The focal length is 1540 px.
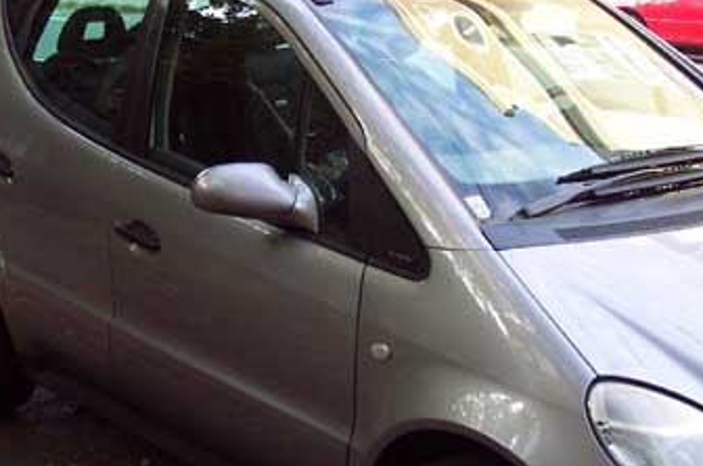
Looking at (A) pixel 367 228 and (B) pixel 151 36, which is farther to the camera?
(B) pixel 151 36

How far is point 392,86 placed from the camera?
162 inches

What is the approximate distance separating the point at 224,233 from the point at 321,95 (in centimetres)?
47

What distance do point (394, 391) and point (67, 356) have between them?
167 cm

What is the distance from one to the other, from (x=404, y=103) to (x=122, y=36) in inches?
48.9

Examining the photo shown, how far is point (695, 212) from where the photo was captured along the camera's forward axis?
4.07m

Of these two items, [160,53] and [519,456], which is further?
[160,53]

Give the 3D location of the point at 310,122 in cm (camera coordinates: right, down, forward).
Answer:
(-11, -30, 416)

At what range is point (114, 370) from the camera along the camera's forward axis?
4813 millimetres

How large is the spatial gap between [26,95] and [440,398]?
7.35ft

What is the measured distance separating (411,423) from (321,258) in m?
0.55

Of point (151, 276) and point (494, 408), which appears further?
point (151, 276)

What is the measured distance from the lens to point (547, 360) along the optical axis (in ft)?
11.3

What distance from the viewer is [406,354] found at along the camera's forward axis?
3708 millimetres

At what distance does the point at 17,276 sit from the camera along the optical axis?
5198mm

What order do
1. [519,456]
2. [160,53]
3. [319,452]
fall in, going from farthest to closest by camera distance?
[160,53] → [319,452] → [519,456]

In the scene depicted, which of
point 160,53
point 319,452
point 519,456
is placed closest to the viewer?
point 519,456

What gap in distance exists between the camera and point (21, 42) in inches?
212

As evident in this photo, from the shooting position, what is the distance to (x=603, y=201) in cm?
402

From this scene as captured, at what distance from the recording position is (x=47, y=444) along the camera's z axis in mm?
5533

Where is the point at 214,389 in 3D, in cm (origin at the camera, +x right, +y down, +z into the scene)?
(-39, 44, 435)

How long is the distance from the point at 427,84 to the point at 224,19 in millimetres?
701

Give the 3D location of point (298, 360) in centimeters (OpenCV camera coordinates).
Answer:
(-14, 34, 405)
